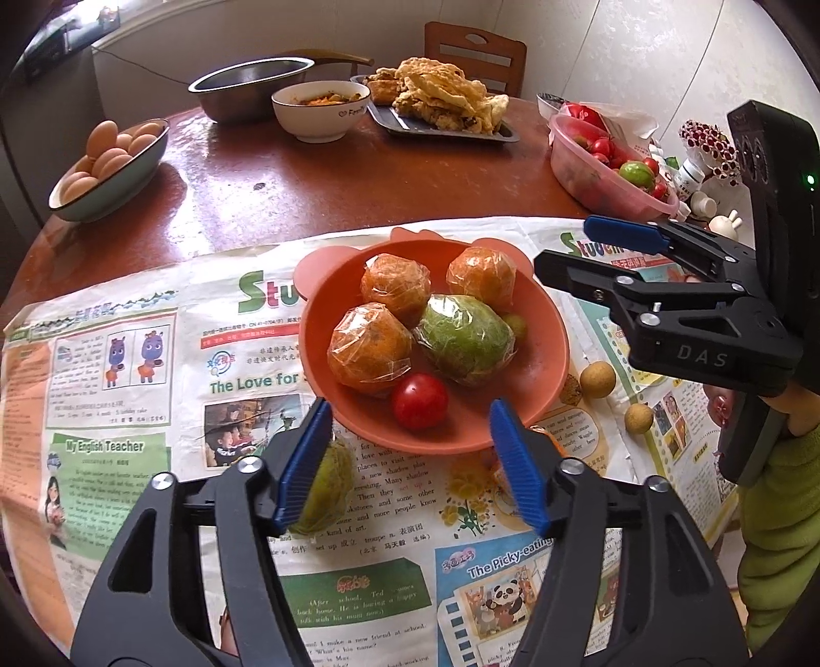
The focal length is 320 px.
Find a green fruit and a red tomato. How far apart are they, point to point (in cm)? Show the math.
Green fruit: pixel (459, 332), depth ≈ 15.5 cm
Red tomato: pixel (419, 399), depth ≈ 14.7 cm
Gap in the image plane ≈ 3.7 cm
Depth gap = 15.5 - 14.7 = 0.8 cm
Total distance = √(gap in the image plane² + depth gap²) = √(3.7² + 0.8²) = 3.8 cm
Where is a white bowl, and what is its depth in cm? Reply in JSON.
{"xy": [326, 123], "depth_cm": 27.5}
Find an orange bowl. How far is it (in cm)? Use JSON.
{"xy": [328, 276], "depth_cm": 17.5}
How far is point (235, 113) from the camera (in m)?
0.297
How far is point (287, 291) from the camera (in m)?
0.192
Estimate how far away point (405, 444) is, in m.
0.137
